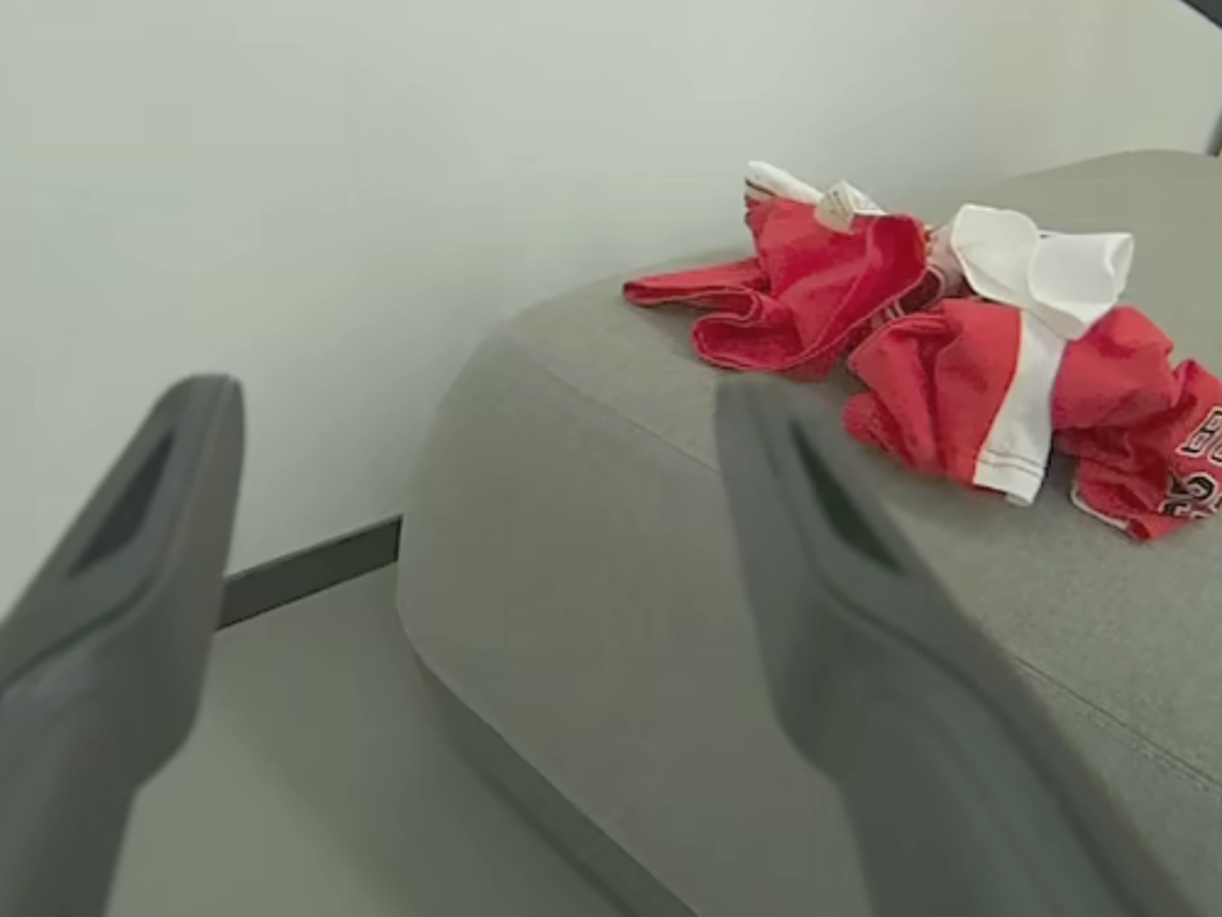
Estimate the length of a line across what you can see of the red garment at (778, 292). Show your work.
Physical size ≈ 12.8 cm
Opposite edges: (697, 348), (893, 215)
Apparent size = √((893 − 697)² + (348 − 215)²) = 237 px
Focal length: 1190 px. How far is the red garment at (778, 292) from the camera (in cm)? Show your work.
Depth = focal length × physical size ÷ apparent size = 1190 × 12.8 ÷ 237 = 64.3 cm
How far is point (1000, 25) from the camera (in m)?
1.366
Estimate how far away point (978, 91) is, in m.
1.403
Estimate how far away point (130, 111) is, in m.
0.742
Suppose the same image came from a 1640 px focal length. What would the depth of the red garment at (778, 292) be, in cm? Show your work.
Depth = focal length × physical size ÷ apparent size = 1640 × 12.8 ÷ 237 = 88.6 cm
